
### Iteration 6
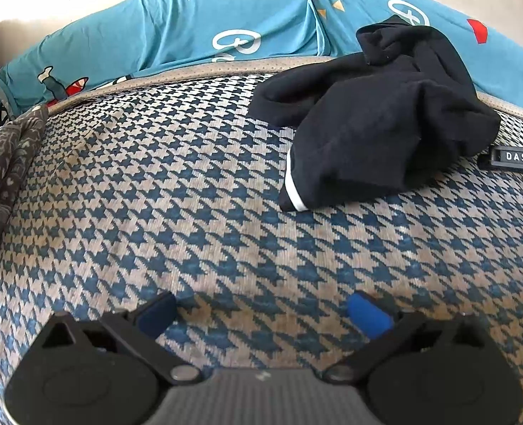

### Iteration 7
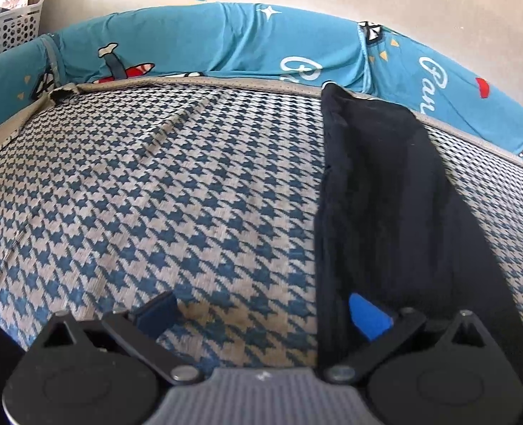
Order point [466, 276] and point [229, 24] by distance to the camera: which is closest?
point [466, 276]
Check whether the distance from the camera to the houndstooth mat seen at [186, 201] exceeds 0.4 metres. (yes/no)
no
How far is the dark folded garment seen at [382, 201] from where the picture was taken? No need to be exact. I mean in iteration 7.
0.24 metres
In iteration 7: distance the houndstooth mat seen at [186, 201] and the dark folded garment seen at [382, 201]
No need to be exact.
0.18 metres
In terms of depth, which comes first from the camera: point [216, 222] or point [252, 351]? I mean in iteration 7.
point [252, 351]
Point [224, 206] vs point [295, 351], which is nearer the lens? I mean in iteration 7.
point [295, 351]
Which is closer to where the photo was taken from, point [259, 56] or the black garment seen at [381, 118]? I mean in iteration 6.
the black garment seen at [381, 118]
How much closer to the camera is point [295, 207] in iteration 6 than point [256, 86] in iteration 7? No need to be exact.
0.26 metres
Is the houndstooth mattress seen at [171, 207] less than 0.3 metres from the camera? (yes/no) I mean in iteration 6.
yes
